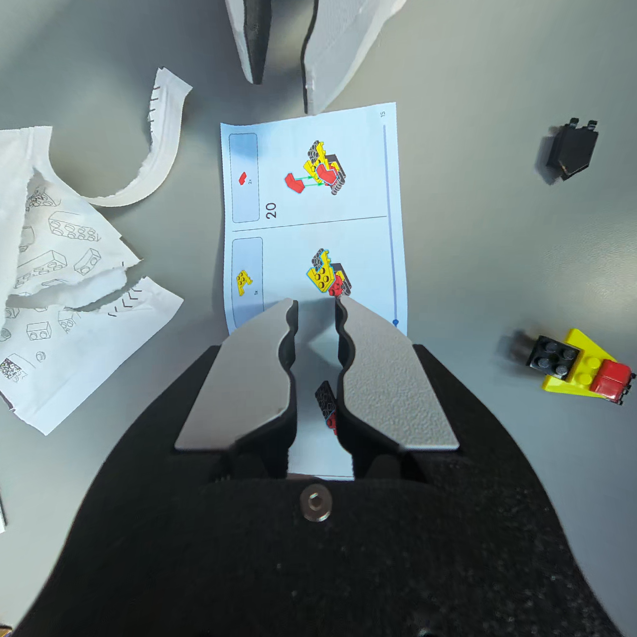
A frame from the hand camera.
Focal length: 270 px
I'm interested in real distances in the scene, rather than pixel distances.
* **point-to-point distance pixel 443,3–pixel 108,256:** 9.3 inches
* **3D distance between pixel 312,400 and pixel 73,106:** 9.9 inches
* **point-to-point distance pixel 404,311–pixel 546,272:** 2.9 inches
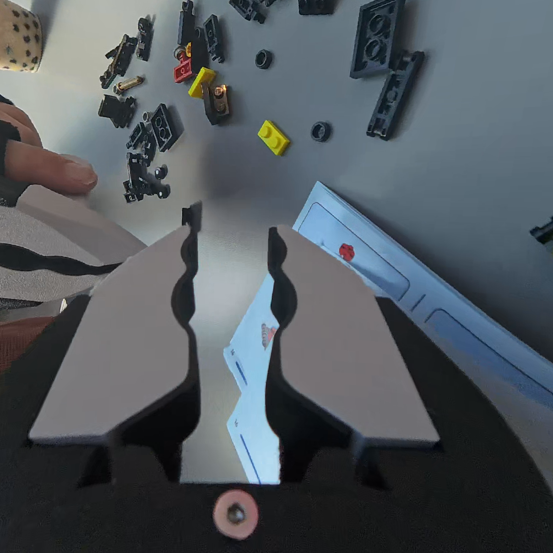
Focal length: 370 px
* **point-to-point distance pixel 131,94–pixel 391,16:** 7.2 inches
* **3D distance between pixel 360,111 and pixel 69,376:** 5.2 inches
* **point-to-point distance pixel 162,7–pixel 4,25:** 8.3 inches
